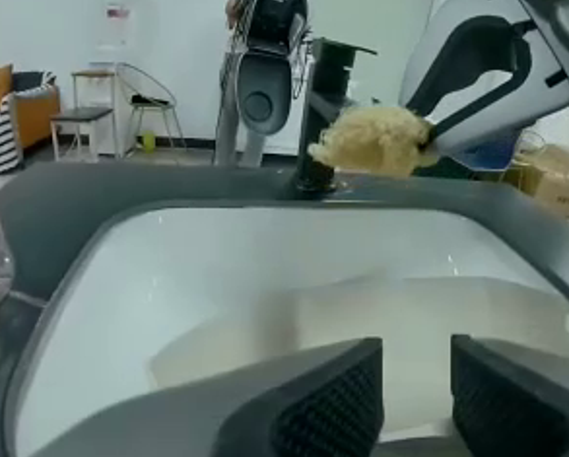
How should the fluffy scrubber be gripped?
Pinch it firmly; it's soft.

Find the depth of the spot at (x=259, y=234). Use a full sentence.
Seen from the camera, the spot at (x=259, y=234) lies at a depth of 34.1 cm.

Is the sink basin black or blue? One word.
White

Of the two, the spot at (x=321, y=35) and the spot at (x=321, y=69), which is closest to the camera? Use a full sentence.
Of the spot at (x=321, y=69) and the spot at (x=321, y=35), the one nearer the lens is the spot at (x=321, y=69).

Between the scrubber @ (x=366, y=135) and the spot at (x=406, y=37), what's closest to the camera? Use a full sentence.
Comparing the scrubber @ (x=366, y=135) and the spot at (x=406, y=37), the smaller distance from the camera belongs to the scrubber @ (x=366, y=135).

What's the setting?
It's an indoor room with pale walls, with a basin set in a dark countertop.

